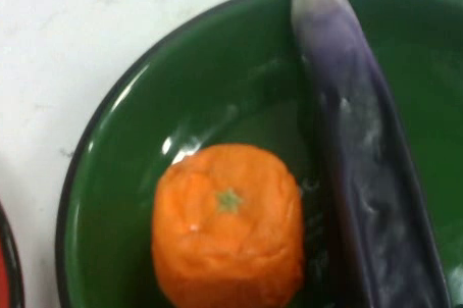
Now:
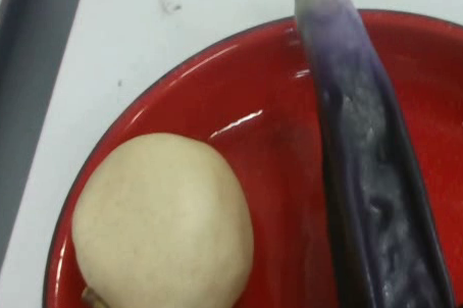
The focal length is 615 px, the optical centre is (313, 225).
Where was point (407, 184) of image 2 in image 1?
moved
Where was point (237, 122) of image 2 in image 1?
out of view
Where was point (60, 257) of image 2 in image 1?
out of view
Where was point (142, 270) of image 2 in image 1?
out of view
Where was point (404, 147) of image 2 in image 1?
moved
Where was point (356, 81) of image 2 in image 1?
moved
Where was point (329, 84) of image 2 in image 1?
moved
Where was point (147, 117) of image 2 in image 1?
out of view
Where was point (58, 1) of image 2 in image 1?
out of view
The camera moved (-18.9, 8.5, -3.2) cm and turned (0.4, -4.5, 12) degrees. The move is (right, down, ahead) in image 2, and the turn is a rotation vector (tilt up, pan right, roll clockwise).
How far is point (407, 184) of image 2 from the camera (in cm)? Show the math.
Match in image 1: it moved, so can't triangulate
Estimated depth ~ 18.4 cm
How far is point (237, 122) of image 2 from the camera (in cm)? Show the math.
Match in image 1: out of view, so can't triangulate
Estimated depth ~ 30.7 cm
